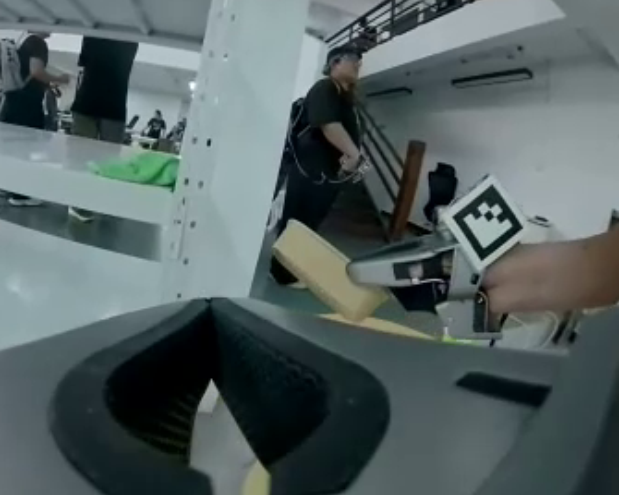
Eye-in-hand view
[request] I'm wondering how far the held container at (331, 274) is from point (331, 226).
[reply] roughly 307 cm
[request] Depth of point (215, 198) from the viewer?
[reply] roughly 82 cm
[request] If you measured straight from point (268, 185) to point (178, 172) with a ruler, what would you get?
[reply] roughly 53 cm
[request] Between point (368, 220) and point (215, 198), what's the distance?
[reply] roughly 330 cm
